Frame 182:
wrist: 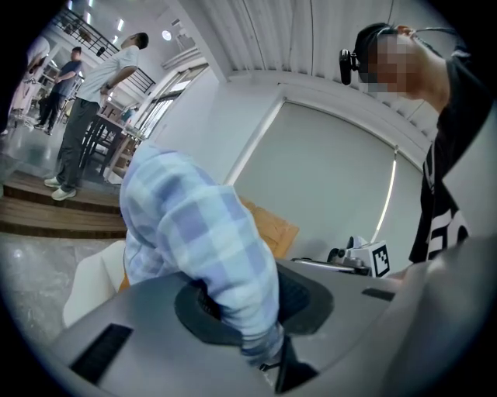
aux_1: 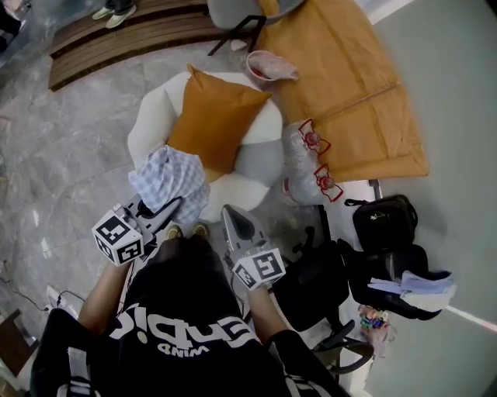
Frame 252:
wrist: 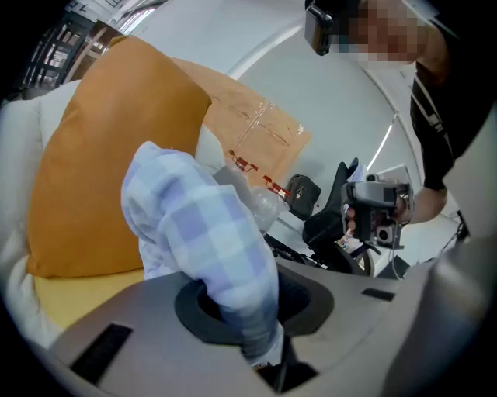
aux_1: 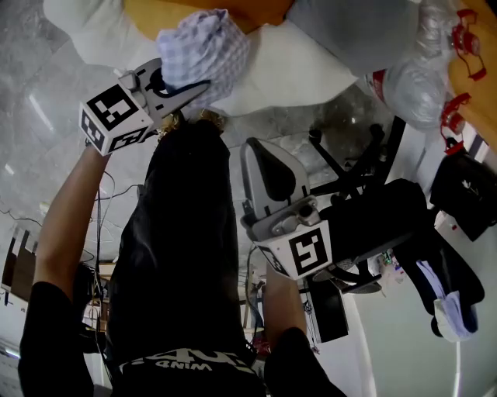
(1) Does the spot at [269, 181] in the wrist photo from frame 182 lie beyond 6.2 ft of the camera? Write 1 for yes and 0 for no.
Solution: 0
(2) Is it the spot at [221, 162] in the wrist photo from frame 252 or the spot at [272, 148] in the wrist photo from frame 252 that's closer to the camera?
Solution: the spot at [221, 162] in the wrist photo from frame 252
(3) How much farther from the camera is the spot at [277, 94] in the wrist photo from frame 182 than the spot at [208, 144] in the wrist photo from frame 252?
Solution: 3 ft
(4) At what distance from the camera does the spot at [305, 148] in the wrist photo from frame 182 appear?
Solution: about 4 ft
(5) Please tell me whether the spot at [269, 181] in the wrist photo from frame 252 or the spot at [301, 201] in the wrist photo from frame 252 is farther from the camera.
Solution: the spot at [301, 201] in the wrist photo from frame 252
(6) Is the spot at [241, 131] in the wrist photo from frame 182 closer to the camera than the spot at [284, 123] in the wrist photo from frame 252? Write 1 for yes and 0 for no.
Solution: 0
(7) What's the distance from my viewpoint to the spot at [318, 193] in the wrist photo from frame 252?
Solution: about 4 ft
